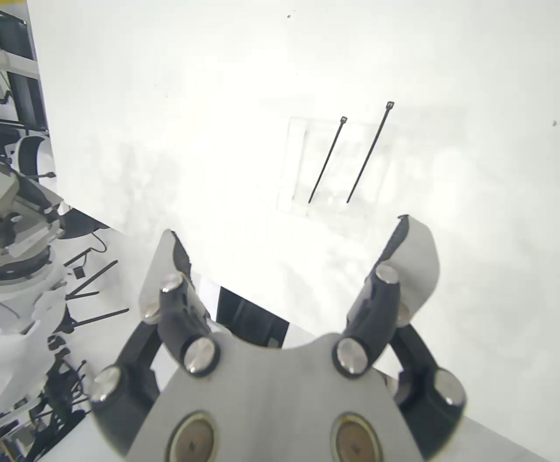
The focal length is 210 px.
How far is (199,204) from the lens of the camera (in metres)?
0.311

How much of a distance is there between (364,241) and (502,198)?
117 mm

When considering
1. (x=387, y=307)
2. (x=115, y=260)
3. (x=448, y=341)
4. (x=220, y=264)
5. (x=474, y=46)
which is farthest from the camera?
(x=115, y=260)

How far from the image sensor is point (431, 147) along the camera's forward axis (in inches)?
7.03

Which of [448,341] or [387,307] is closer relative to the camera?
[387,307]

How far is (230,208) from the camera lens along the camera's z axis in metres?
0.287

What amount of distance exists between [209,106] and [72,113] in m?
0.354

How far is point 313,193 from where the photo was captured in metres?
0.231

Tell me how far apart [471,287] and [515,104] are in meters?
0.159

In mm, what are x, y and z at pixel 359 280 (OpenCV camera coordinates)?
(91, 68, 235)

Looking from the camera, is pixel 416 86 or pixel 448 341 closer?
pixel 416 86

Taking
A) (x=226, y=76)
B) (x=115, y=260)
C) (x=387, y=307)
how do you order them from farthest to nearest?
(x=115, y=260) → (x=226, y=76) → (x=387, y=307)

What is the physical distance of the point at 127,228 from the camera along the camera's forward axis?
405 millimetres

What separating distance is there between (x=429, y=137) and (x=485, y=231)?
0.098 meters

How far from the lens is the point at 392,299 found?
0.211 feet

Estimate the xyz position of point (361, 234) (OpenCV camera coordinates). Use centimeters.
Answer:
(8.7, 1.3, 22.2)

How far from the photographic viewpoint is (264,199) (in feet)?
0.857

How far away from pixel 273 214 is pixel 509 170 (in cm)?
22.3

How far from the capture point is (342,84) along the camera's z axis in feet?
0.634

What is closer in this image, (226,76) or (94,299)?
(226,76)

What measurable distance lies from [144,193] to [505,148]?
0.478 metres

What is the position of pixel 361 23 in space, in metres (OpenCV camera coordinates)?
(0.069, -0.178, 0.175)

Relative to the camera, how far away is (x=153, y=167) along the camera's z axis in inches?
13.11
